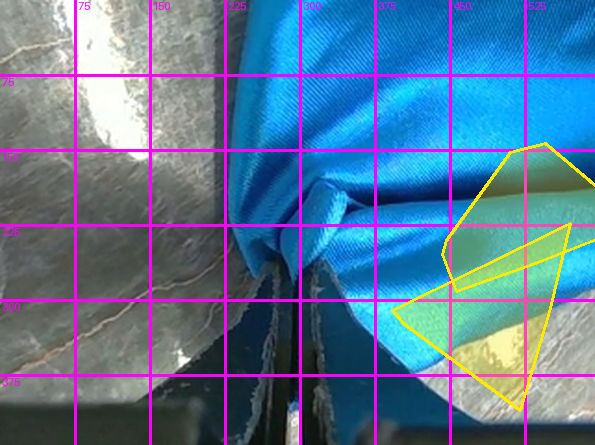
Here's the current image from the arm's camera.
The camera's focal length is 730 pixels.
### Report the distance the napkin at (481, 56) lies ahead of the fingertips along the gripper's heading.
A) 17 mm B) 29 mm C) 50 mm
C)

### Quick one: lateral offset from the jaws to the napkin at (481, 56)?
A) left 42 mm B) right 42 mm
B)

